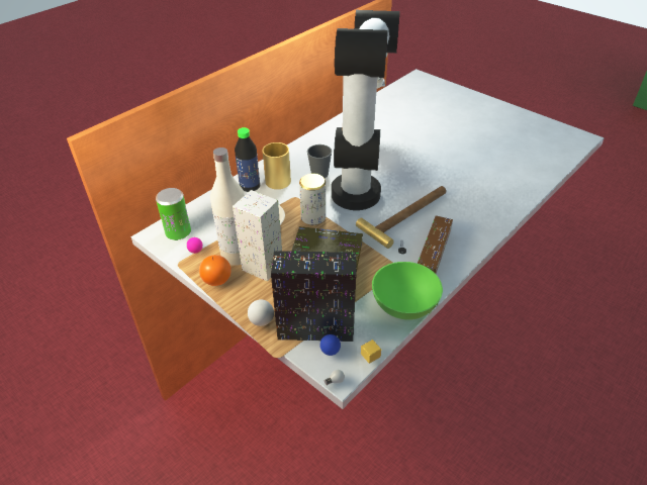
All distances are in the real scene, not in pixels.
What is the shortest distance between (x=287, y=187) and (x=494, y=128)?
2.340 ft

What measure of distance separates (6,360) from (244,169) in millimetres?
1455

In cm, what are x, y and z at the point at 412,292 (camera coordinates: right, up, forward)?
(20.4, -11.4, 129.3)

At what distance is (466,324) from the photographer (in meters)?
2.387

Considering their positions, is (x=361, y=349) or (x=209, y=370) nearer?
(x=361, y=349)

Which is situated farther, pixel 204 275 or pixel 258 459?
pixel 258 459

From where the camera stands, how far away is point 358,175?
147.0 cm

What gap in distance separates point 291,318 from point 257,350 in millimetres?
1197

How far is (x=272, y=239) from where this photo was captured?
4.191 ft

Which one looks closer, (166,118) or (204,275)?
(204,275)

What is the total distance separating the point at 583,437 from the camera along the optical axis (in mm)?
2013

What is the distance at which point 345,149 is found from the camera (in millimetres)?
1414

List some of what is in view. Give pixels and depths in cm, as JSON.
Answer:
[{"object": "mug", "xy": [276, 165], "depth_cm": 153.3}, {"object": "bowl", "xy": [406, 290], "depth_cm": 129.8}, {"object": "ball", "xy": [260, 312], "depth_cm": 119.5}, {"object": "bottle", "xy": [247, 162], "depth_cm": 151.4}]

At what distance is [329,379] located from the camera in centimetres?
111.1

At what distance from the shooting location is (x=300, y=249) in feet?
4.499

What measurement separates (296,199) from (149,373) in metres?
1.103

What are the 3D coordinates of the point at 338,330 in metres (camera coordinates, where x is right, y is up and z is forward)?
(0.030, -0.183, 1.176)

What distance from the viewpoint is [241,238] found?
128.0cm
